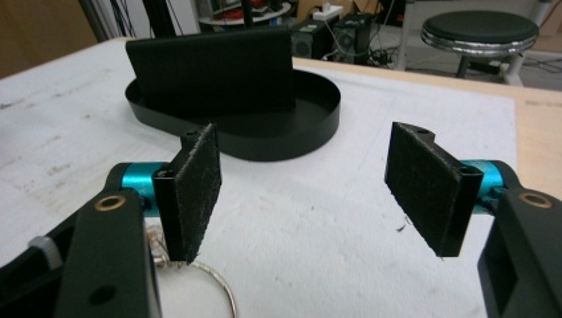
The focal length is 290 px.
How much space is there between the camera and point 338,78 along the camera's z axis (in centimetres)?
41.4

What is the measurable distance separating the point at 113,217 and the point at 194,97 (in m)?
0.310

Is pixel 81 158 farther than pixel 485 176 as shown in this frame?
Yes

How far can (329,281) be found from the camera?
0.188 meters

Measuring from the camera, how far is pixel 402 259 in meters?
0.195

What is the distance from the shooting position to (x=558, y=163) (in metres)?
0.266

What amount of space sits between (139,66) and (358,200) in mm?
286

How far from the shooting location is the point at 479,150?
0.274 meters

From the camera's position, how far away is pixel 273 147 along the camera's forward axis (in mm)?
273

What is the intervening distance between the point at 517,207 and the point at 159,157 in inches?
12.00

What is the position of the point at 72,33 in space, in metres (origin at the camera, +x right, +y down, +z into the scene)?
(-1.216, -0.727, 1.666)

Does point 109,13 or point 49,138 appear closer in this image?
point 49,138

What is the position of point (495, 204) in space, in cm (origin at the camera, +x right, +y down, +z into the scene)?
(5.8, 1.2, 7.7)

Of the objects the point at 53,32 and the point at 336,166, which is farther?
the point at 53,32

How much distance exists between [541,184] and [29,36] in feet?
6.958

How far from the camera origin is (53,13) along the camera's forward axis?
157.1cm

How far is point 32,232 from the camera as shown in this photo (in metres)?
0.241
